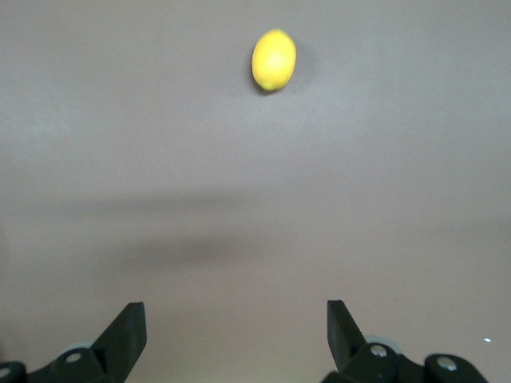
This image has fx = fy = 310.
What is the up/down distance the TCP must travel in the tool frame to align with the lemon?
Up 21.2 cm.
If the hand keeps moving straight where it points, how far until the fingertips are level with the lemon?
28.0 cm.
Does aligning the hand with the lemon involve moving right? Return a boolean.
True
